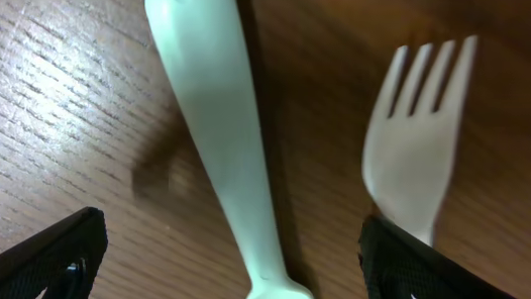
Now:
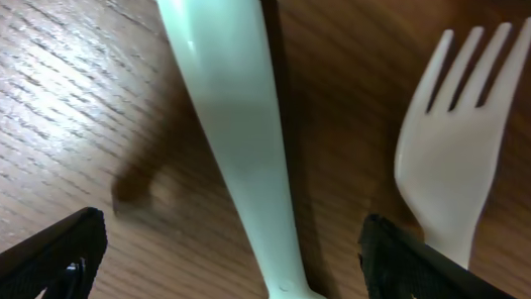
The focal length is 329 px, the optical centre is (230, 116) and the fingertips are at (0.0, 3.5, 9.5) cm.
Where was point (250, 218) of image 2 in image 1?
[234, 212]
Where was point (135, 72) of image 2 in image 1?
[129, 80]
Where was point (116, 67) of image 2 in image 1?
[111, 76]
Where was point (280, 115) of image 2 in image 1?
[259, 118]
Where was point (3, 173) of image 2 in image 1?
[5, 173]
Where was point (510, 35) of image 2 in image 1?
[453, 52]
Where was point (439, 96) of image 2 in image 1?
[399, 103]
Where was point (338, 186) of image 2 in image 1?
[313, 184]
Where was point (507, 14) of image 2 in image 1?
[452, 32]
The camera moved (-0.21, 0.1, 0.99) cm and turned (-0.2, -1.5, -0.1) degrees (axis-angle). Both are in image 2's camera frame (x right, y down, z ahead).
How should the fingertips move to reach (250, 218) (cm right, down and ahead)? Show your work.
Same point in image 1: (234, 212)
Lens distortion: small
With the camera's turn undone = (234, 212) rotated by (0.2, 1.5, 0.1) degrees = (242, 211)
Disparity in x = 242 - 250 = -8 px, too small to triangulate
Depth ≈ 9.3 cm
Right of the camera = (x - centre x) * depth / focal length = (250 - 230) * 9.3 / 329 = 0.6 cm
Down from the camera = (y - centre y) * depth / focal length = (218 - 116) * 9.3 / 329 = 2.9 cm
Offset = (right, down, depth) - fingertips = (0.6, 2.9, 9.3) - (0.0, 3.5, 9.5) = (0.6, -0.6, -0.2) cm
If I closed now, would that point be between the fingertips? yes
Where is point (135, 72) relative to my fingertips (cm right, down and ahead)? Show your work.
Same point in image 1: (129, 80)
Lens distortion: small
With the camera's turn undone = (129, 80) rotated by (0.2, 1.5, 0.1) degrees = (138, 79)
Disparity in y = 79 - 72 = 7 px, too small to triangulate
Depth ≈ 8.6 cm
Right of the camera = (x - centre x) * depth / focal length = (135 - 230) * 8.6 / 329 = -2.5 cm
Down from the camera = (y - centre y) * depth / focal length = (72 - 116) * 8.6 / 329 = -1.2 cm
Offset = (right, down, depth) - fingertips = (-2.5, -1.2, 8.6) - (0.0, 3.5, 9.5) = (-2.5, -4.7, -0.9) cm
If I closed now, would that point be between the fingertips? no
